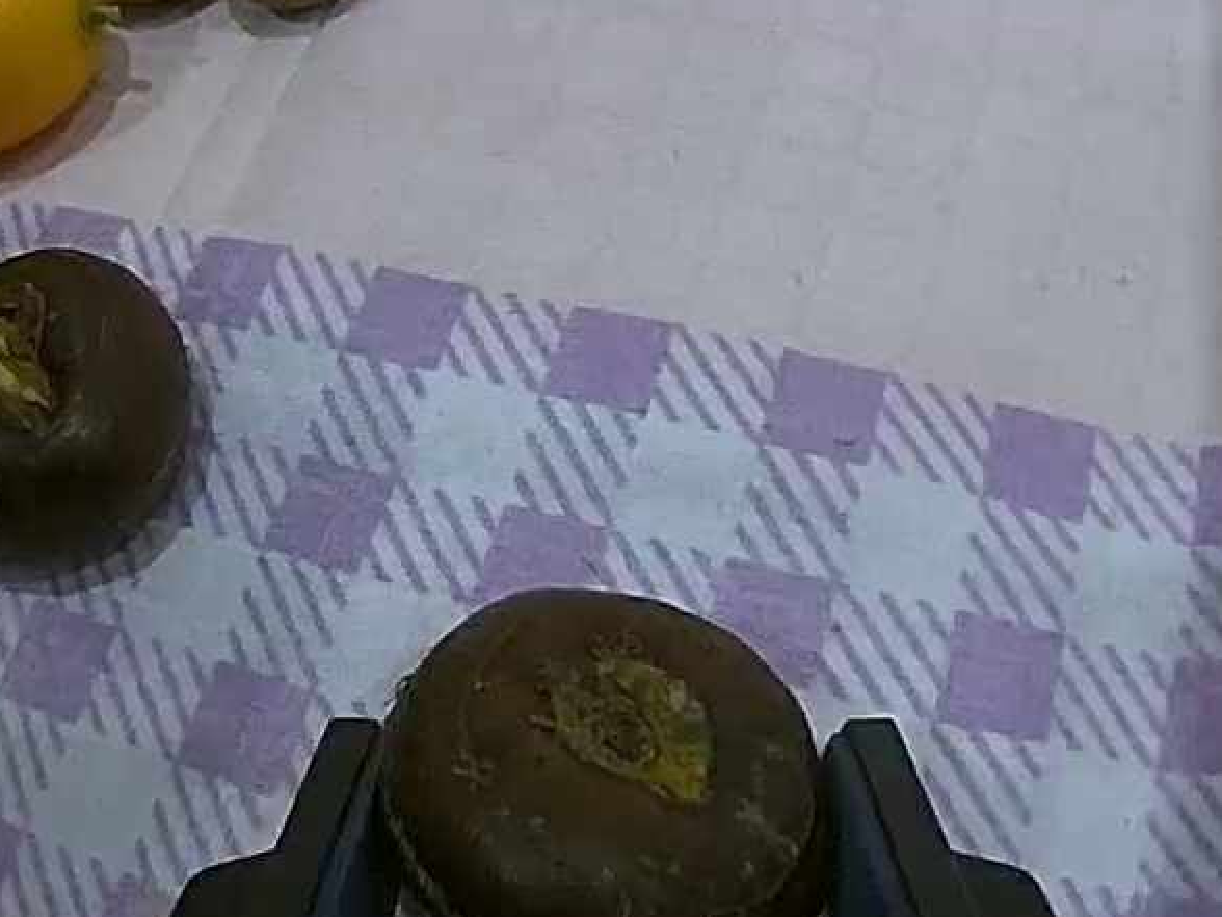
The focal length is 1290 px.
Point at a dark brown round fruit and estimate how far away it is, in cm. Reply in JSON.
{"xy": [599, 778], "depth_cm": 9.1}
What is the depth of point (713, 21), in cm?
17.6
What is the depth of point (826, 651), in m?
0.133
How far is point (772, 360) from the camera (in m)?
0.150
